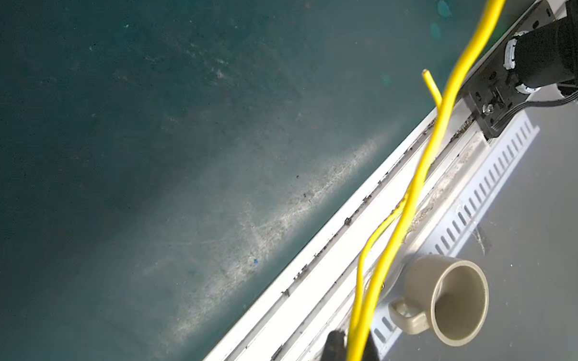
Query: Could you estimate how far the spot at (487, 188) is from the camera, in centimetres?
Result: 34.0 centimetres.
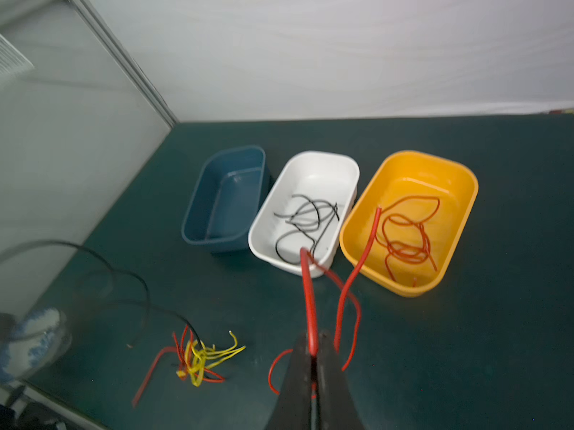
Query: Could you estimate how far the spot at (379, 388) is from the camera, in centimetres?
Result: 32.9 centimetres.
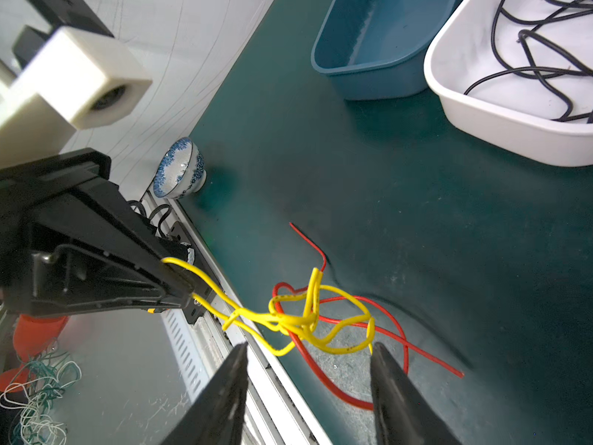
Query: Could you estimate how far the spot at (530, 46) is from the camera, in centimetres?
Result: 22.3 centimetres.
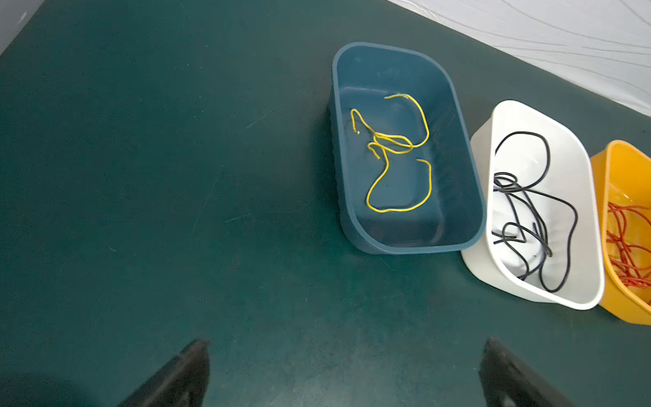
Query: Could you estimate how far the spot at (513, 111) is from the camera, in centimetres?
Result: 37.6 centimetres.
